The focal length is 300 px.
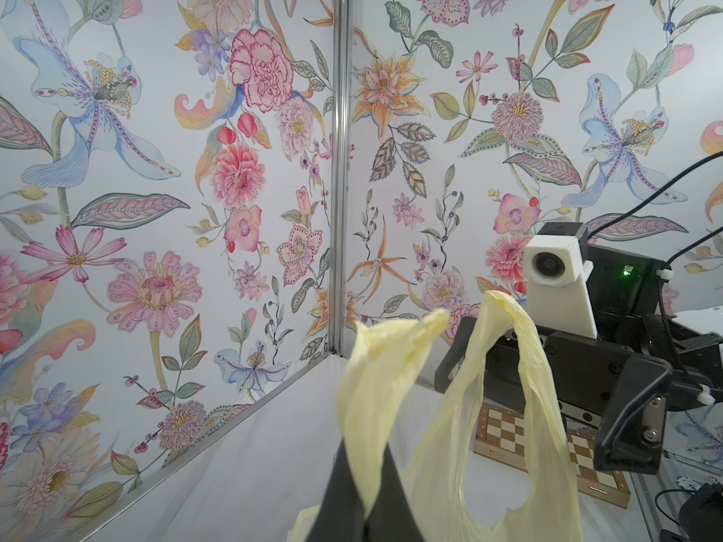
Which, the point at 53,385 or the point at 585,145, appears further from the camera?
the point at 585,145

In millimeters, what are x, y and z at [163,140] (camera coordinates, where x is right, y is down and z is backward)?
(-321, -200, -496)

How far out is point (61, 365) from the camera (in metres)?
0.433

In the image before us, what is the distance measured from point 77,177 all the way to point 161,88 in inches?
7.04

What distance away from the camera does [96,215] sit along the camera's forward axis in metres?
0.437

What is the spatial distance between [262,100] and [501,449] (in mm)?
810

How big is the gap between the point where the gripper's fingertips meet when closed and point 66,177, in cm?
52.4

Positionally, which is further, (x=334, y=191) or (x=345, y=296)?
(x=345, y=296)

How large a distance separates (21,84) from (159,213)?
20.1cm

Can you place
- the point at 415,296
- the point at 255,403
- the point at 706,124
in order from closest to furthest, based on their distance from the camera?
the point at 706,124 < the point at 255,403 < the point at 415,296

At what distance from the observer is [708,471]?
585 mm

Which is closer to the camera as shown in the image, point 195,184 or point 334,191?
point 195,184

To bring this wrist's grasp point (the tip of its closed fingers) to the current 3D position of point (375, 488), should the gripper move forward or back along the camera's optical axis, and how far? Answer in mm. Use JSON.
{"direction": "back", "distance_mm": 28}

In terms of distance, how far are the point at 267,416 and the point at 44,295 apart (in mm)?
430

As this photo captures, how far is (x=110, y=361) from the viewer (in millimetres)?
483

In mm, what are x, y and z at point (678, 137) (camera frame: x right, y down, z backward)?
(570, -226, -531)

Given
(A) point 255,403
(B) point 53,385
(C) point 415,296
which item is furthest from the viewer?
(C) point 415,296

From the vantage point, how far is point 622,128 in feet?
1.857

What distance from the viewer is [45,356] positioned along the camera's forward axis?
0.416 meters

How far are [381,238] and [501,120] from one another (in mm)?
394

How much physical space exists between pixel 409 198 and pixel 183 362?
24.27 inches

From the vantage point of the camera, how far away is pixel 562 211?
63.9 cm

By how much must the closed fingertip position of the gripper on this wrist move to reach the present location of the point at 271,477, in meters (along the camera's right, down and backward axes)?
(-0.156, 0.284, -0.436)

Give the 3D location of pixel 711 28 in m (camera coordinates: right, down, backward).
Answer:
(0.584, -0.379, -0.487)

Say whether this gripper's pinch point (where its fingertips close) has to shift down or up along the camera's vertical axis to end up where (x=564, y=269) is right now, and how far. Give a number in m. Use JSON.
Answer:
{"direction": "up", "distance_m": 0.050}

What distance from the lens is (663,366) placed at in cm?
18.2

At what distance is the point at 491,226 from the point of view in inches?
28.11
